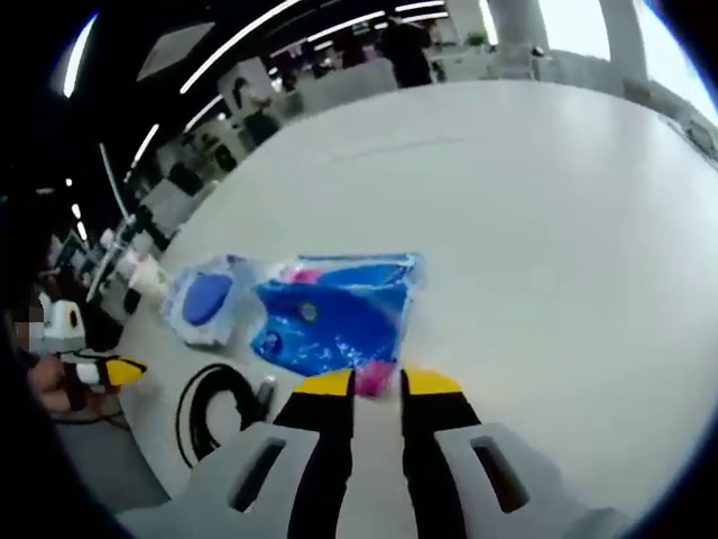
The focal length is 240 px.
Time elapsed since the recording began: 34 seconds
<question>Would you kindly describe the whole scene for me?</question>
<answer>A gripper with yellow-tipped fingers reaches over a large white table that holds shiny blue plastic packaging, a clear package with a blue item in it, and a coiled black cable. Another yellow-tipped device is visible at the left. Behind the table is a large indoor space with rows of ceiling lights and bright windows.</answer>
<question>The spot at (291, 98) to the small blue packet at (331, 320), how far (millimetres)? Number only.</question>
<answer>2957</answer>
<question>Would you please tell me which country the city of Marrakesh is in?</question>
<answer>Marrakesh is in Morocco.</answer>
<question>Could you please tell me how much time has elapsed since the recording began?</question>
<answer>34 seconds have elapsed since the recording began.</answer>
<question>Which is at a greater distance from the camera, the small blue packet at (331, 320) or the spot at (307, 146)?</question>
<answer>spot at (307, 146)</answer>
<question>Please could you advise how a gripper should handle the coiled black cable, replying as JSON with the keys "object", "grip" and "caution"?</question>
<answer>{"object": "coiled black cable", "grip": "close gently around several loops of the coil together", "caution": "lift slowly so it does not unwind or snag on nearby items"}</answer>
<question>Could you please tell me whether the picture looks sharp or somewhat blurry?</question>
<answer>Somewhat blurry</answer>
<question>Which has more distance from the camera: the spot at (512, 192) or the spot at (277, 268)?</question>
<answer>spot at (277, 268)</answer>
